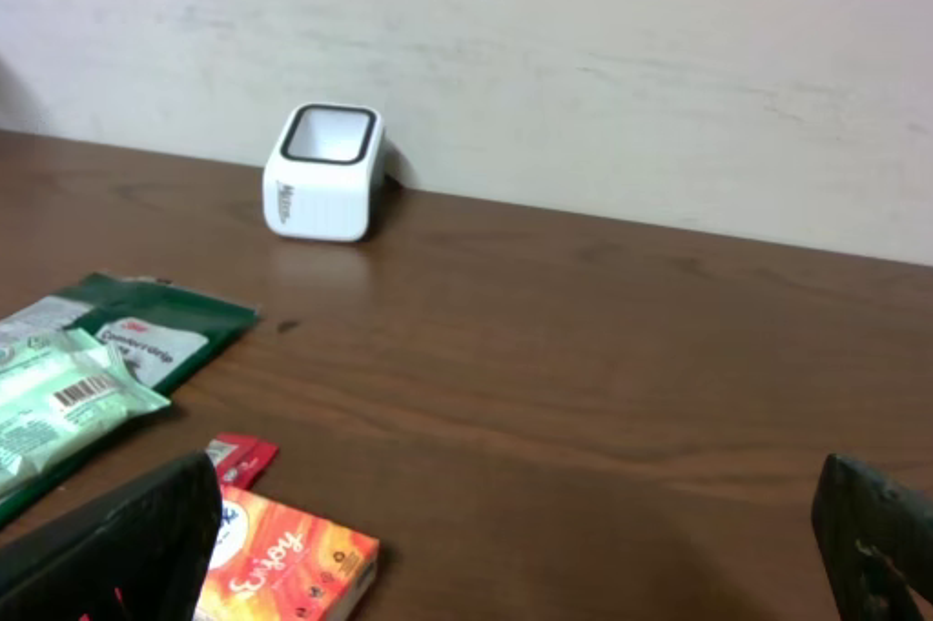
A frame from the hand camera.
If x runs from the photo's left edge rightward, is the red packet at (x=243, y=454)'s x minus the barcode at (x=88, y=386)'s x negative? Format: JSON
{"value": "no"}
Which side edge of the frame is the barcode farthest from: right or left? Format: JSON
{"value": "right"}
